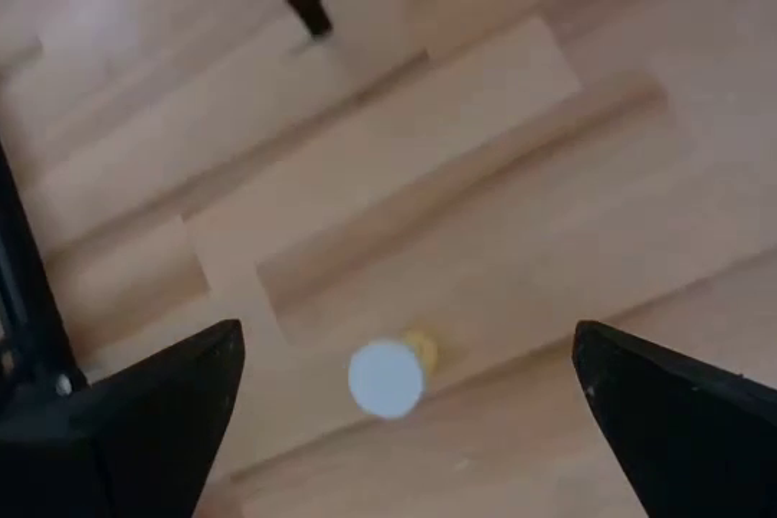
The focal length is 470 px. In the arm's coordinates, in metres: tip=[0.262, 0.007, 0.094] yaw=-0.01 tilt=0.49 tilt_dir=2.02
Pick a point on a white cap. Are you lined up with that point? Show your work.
White cap: at (386, 369)
Spot straight below the gripper: (448, 324)
Offset right in the picture ≈ -0.017 m
Offset up in the picture ≈ -0.013 m
Picture right, in the arm's axes = (cos(yaw), sin(yaw)) = (cos(-0.01), sin(-0.01)) = (1.000, -0.010)
Picture up, in the arm's axes = (-sin(yaw), cos(yaw)) = (0.010, 1.000)
Move = offset right × picture right + offset up × picture up = -0.017 × (1.000, -0.010) + (-0.013) × (0.010, 1.000) = (-0.017, -0.013) m
Goal = tip + move = (0.262, 0.007) + (-0.017, -0.013) = (0.245, -0.006) m
Distance to move = √((-0.017)² + (-0.013)²) = 0.021 m
Lined up (within 0.02 m)? 0.021 ≥ 0.02, so no
